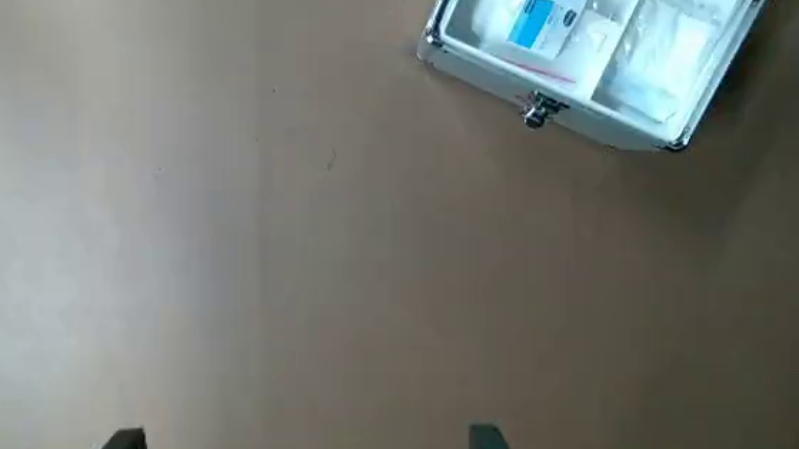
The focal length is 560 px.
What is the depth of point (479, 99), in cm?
59.3
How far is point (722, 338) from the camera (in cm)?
62.3
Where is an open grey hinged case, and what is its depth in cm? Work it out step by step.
Pixel: (599, 22)
Edges: (428, 22), (753, 22)
Size in pixels = 753 - 428 = 325 px
Real size ≈ 27.8 cm
Depth = focal length × real size / size in pixels = 560 × 27.8 / 325 = 47.9 cm
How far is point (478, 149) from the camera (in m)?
0.60
